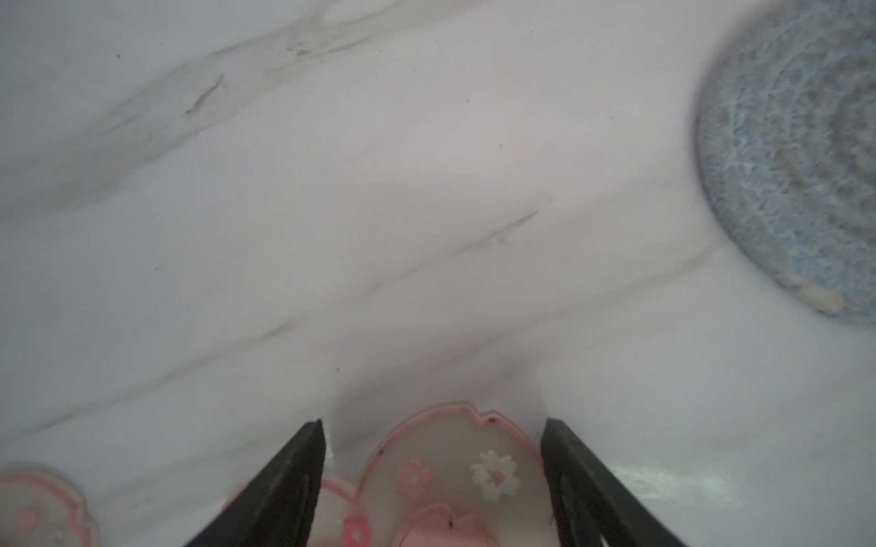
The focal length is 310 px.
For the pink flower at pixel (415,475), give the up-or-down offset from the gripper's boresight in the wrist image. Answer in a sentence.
The pink flower at pixel (415,475) is 1.3 cm down.
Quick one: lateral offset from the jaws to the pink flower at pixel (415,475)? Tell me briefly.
Approximately 0.6 cm left.
